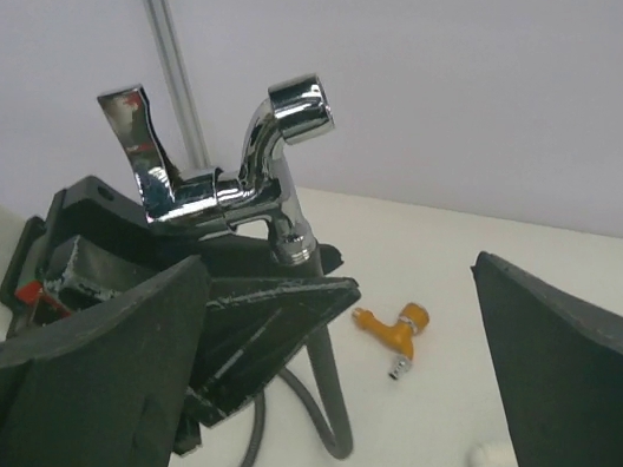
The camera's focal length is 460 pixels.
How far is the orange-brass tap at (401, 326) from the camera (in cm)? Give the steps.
True size ≈ 7.4 cm
Opposite edges: (381, 340), (426, 311)
Apparent size = √((426 − 381)² + (340 − 311)²) = 54 px
Depth = focal length × true size / apparent size = 460 × 7.4 / 54 = 63.0 cm
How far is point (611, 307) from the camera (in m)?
0.658
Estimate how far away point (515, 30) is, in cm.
64.2
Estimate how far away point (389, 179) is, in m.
0.864
